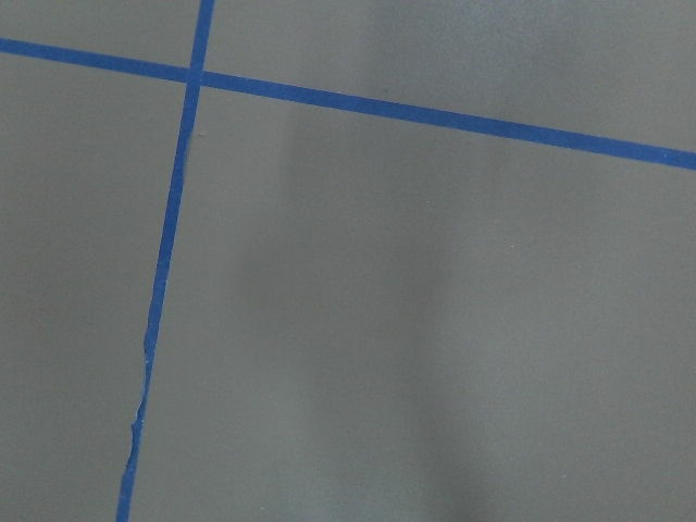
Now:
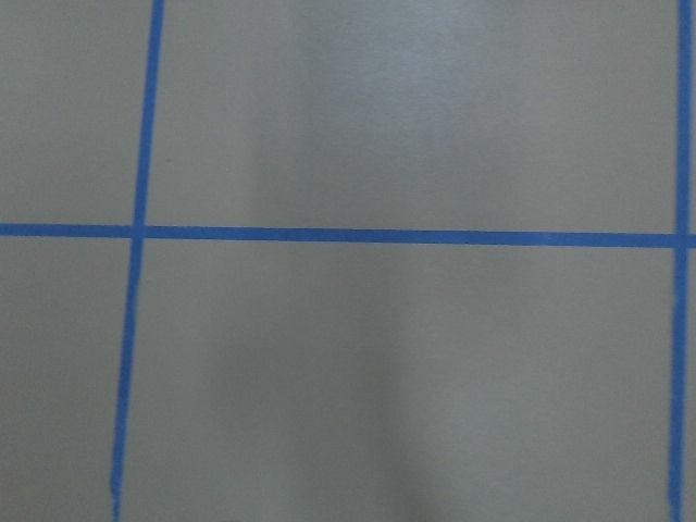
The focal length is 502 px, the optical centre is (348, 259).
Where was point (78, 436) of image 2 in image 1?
[114, 290]
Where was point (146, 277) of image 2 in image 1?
[199, 131]
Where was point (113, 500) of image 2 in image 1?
[145, 358]
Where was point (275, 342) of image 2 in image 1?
[332, 223]
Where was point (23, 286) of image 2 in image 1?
[66, 123]
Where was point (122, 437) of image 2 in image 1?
[159, 298]
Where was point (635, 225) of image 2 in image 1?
out of view
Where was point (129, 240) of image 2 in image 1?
[185, 85]
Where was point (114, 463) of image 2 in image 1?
[149, 322]
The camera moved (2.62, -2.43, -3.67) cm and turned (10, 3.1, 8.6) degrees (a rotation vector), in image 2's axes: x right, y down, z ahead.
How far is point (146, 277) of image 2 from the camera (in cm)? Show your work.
Same point in image 1: (199, 131)
Lens distortion: small
Without the rotation = (199, 131) rotated by (-10, -3.1, -8.6) degrees = (162, 245)
Parallax in y = 245 - 277 = -32 px
Pixels from centre = 245 - 259 = -14 px
Depth = (focal length * move down - pixels from centre * move ahead) / parallax = (502 * (-2.43) - (-14) * (-3.67)) / (-32) = (-1219.86 - 51.38) / (-32) = -1271.24 / (-32) = 39.7 cm
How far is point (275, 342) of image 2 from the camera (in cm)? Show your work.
Same point in image 1: (332, 223)
Lens distortion: small
Without the rotation = (332, 223) rotated by (-10, -3.1, -8.6) degrees = (306, 315)
Parallax in x = 306 - 275 = 31 px
Pixels from centre = 306 - 348 = -42 px
Depth = (focal length * move right - pixels from centre * move ahead) / parallax = (502 * 2.62 - (-42) * (-3.67)) / 31 = (1315.24 - 154.14) / 31 = 1161.1 / 31 = 37.5 cm
